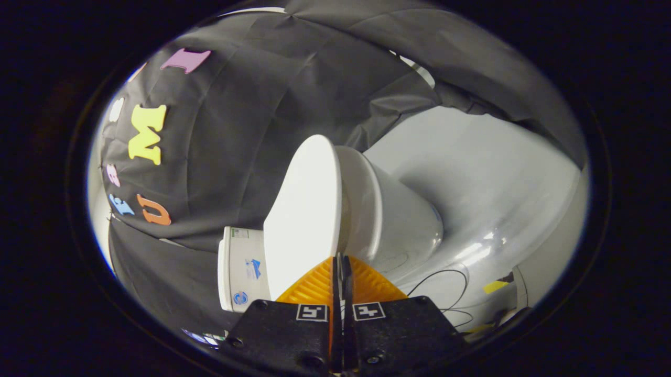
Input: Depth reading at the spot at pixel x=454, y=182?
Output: That's 462 millimeters.
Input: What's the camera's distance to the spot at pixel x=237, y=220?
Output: Maybe 1079 millimeters.
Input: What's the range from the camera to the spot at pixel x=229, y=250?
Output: Roughly 425 millimeters.
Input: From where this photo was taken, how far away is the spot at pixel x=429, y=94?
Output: Around 599 millimeters.
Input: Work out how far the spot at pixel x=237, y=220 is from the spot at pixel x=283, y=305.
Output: About 1267 millimeters.
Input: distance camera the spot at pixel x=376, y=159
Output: It's 844 millimeters away.
